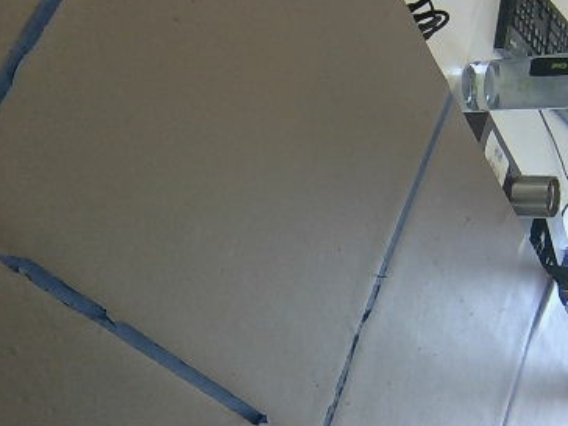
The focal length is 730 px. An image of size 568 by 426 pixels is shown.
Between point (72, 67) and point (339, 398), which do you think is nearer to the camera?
point (72, 67)

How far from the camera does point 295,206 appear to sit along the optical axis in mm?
570

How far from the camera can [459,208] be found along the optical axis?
2.639ft

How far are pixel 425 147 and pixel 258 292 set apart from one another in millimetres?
281

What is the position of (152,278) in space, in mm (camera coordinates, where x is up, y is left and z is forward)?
(-41, 84, 455)

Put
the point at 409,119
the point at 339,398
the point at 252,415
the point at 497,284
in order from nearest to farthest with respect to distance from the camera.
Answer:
1. the point at 252,415
2. the point at 339,398
3. the point at 409,119
4. the point at 497,284

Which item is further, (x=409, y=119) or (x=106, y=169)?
(x=409, y=119)

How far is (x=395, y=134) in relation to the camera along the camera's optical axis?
2.250ft

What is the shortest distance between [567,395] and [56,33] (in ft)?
3.354

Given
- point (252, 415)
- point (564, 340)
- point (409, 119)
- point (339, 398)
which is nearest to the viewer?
point (252, 415)

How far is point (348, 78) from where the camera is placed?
24.39 inches

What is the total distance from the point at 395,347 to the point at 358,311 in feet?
0.275

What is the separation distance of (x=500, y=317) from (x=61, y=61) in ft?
2.231

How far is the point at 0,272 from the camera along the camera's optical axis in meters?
0.372

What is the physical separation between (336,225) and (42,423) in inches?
12.02

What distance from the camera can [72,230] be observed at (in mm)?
407

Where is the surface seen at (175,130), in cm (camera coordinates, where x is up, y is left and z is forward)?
(5.3, 6.9, 46.6)

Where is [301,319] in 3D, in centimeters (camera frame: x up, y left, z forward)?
(-8.6, -1.5, 58.5)

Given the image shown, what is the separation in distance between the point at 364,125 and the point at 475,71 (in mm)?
436

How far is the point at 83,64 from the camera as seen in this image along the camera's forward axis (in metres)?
0.409

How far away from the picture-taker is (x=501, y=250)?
90.3 centimetres

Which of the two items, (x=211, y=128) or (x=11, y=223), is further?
(x=211, y=128)

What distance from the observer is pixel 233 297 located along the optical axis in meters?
0.516
